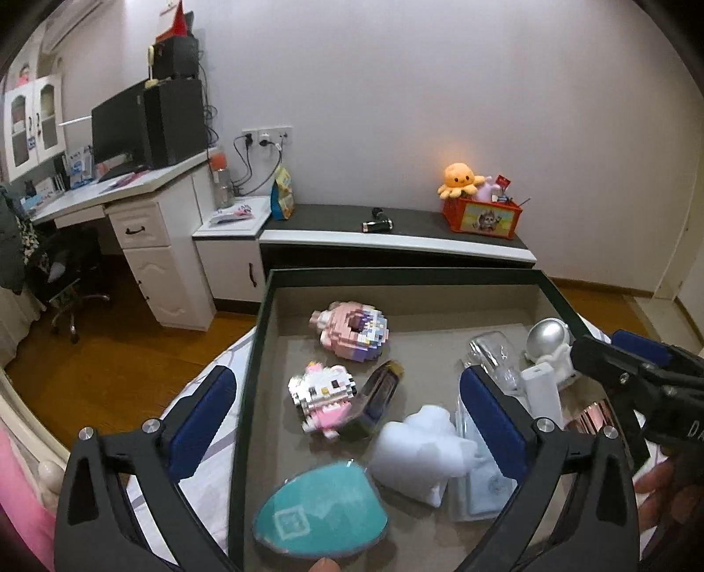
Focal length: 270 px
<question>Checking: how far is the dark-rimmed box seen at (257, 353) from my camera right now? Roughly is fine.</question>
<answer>About 17 centimetres.</answer>
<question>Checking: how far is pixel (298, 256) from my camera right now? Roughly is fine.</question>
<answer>About 105 centimetres.</answer>
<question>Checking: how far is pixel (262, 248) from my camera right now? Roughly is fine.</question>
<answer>About 103 centimetres.</answer>
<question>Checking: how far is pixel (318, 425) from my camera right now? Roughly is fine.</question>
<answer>About 16 centimetres.</answer>
